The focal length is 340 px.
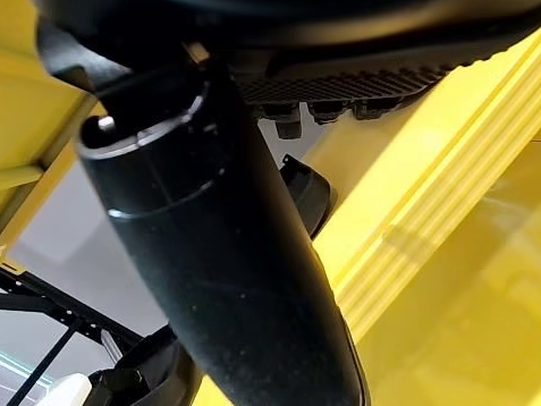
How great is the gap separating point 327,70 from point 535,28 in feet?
0.124

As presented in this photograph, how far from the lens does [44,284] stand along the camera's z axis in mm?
772

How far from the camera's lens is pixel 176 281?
2.56 inches

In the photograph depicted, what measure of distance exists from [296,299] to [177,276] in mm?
24

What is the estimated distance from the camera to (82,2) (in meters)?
0.048

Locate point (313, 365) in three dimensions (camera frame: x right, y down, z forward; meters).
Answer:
(0.010, 0.036, 0.077)

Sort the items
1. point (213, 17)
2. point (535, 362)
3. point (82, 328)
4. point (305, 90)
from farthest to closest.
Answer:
point (82, 328) > point (535, 362) > point (305, 90) > point (213, 17)

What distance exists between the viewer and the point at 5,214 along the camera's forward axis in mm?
695

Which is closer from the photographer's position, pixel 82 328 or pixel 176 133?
pixel 176 133

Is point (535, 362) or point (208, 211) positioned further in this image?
point (535, 362)

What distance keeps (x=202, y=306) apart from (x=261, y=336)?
0.046 feet

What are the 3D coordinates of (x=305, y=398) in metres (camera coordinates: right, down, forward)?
(0.008, 0.044, 0.080)

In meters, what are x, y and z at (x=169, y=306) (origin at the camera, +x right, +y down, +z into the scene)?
(-0.020, 0.020, 0.069)

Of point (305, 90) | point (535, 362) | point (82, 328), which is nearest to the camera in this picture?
point (305, 90)

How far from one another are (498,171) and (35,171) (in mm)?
730

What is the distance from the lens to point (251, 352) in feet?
0.239

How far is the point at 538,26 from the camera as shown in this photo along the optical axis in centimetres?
5.8

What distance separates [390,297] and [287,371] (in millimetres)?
197

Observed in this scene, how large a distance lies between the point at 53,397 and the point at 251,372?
1.229 ft

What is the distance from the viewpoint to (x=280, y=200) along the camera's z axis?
0.224ft

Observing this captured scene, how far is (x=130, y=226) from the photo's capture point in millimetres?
62

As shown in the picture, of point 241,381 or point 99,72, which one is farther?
point 241,381

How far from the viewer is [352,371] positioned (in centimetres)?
8.6
